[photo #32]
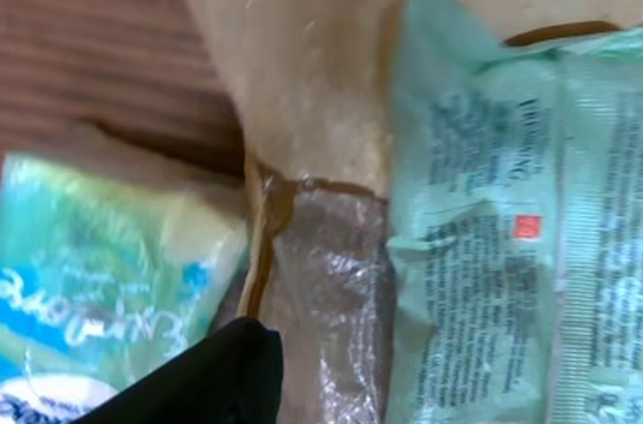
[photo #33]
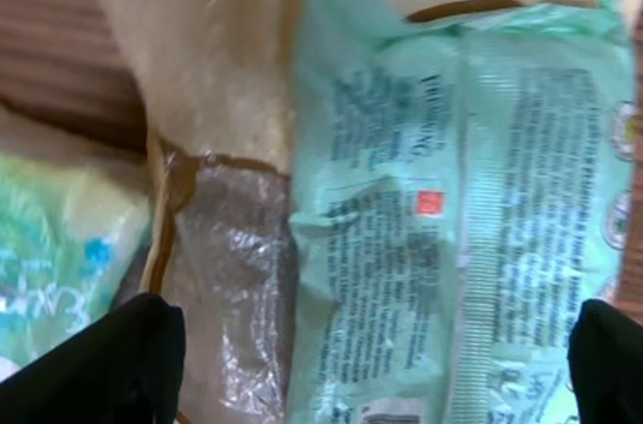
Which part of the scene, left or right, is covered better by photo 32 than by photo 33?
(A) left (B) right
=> A
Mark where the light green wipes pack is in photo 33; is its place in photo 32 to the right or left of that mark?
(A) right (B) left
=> A
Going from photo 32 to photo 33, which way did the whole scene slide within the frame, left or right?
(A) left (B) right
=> A
